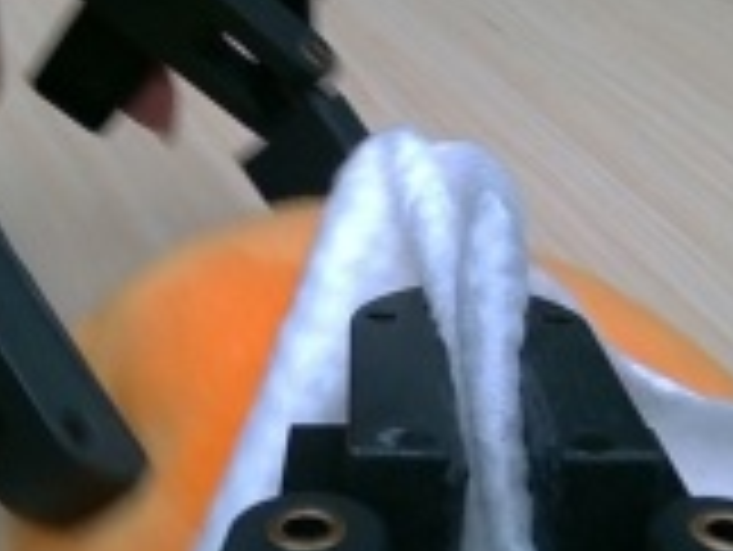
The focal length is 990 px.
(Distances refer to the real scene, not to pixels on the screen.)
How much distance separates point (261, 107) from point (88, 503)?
96 mm

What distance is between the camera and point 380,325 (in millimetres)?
94

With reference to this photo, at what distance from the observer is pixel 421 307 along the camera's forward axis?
0.322 ft

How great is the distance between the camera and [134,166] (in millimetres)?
335

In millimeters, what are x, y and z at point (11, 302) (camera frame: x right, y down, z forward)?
(-45, 3, 124)

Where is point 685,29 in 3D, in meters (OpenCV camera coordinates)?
(0.152, -0.117, 0.476)

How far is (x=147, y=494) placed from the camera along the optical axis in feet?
0.339

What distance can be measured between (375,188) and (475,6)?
0.355 metres

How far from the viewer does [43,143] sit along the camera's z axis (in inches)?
13.27

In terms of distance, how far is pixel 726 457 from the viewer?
9.2 cm

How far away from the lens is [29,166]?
0.327 meters

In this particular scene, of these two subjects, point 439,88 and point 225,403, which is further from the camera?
point 439,88

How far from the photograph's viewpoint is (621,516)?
0.075 meters

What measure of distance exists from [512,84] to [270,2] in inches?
9.88

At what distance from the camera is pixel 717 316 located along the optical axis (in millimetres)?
321

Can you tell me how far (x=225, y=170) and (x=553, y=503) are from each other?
0.908ft

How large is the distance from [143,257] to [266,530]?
0.245 metres

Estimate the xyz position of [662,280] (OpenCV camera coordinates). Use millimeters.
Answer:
(98, 2, 330)

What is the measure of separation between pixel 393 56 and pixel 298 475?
34.9cm
